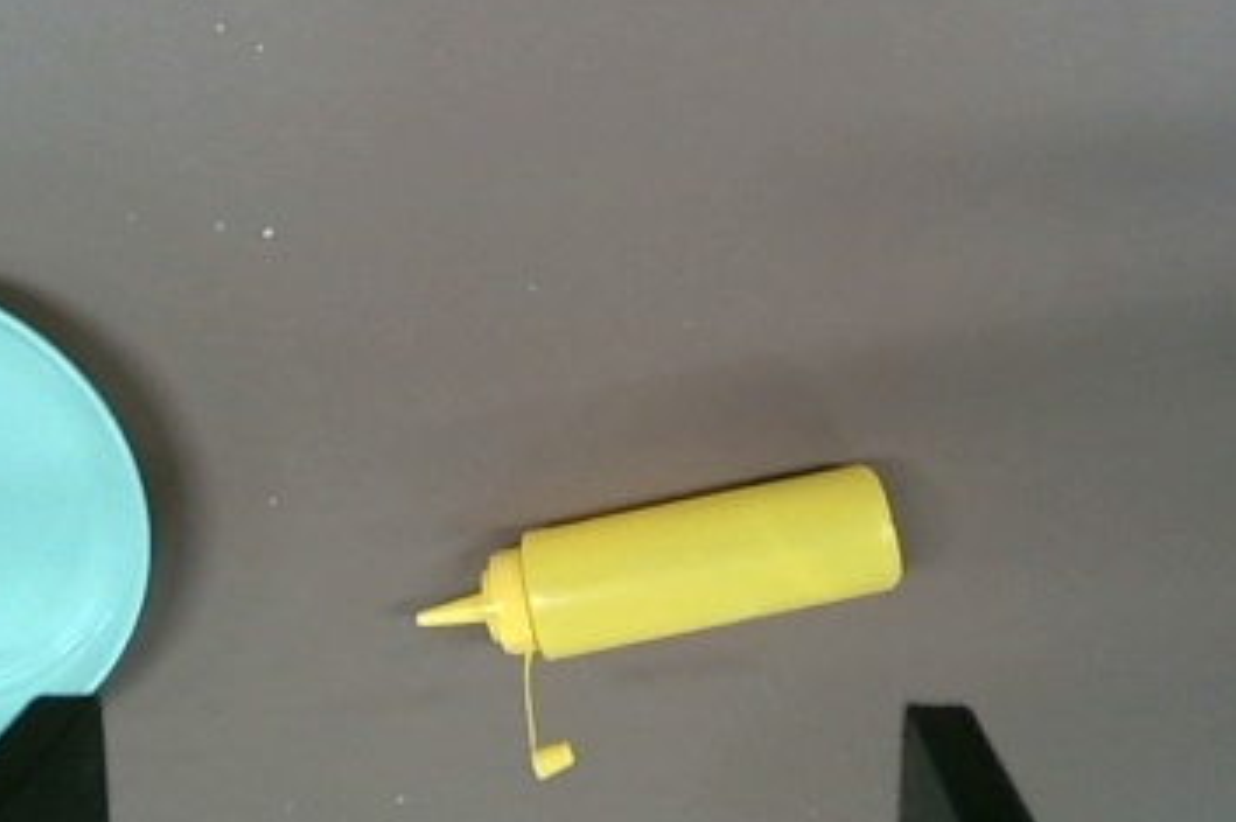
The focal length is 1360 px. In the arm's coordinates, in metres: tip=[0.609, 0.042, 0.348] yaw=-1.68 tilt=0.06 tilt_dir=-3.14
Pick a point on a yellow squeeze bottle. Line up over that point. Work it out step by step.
Yellow squeeze bottle: pixel (642, 575)
Spot straight below the gripper: (562, 235)
Gap right in the picture ≈ 0.027 m
Gap up in the picture ≈ -0.119 m
Picture right, in the arm's axes = (cos(yaw), sin(yaw)) = (cos(-1.68), sin(-1.68)) = (-0.109, -0.994)
Picture up, in the arm's axes = (-sin(yaw), cos(yaw)) = (0.994, -0.109)
Move = gap right * picture right + gap up * picture up = 0.027 * (-0.109, -0.994) + (-0.119) * (0.994, -0.109) = (-0.121, -0.014) m
New position = tip + move = (0.609, 0.042) + (-0.121, -0.014) = (0.488, 0.028) m
Length of the move = sqrt((-0.121)^2 + (-0.014)^2) = 0.122 m
Lined up to begin with (within 0.02 m)? 0.122 >= 0.02, so no
